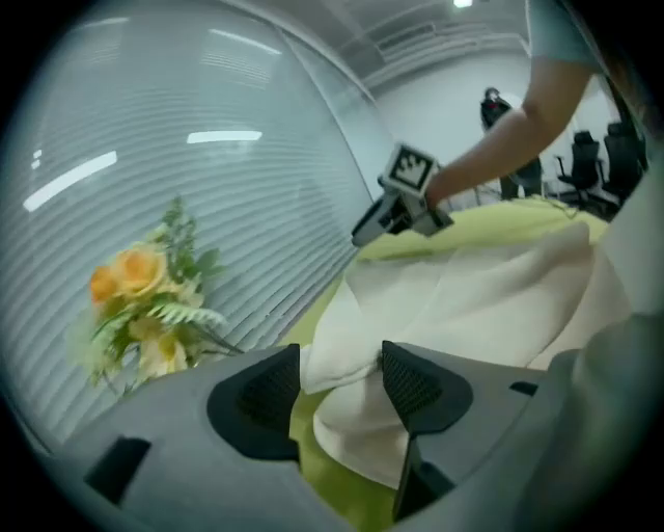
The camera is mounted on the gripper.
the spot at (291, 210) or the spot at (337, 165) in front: the spot at (291, 210)
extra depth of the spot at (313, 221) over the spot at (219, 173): 7 inches
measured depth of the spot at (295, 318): 12 inches
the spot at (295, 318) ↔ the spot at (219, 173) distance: 12 inches
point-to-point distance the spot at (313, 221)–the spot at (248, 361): 14 inches
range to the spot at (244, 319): 9 inches
